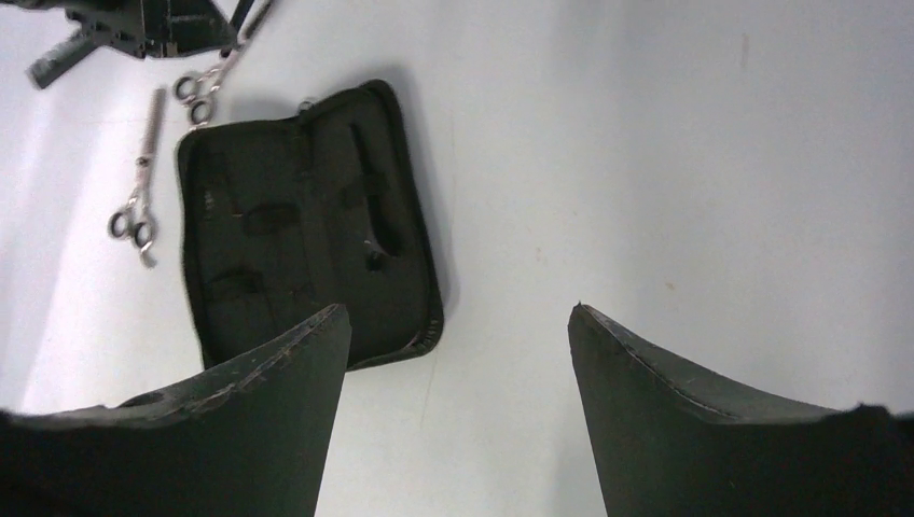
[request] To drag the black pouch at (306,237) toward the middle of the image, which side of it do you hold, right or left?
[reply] Right
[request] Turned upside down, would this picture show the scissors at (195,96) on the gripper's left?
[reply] No
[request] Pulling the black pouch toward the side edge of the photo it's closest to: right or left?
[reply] Left
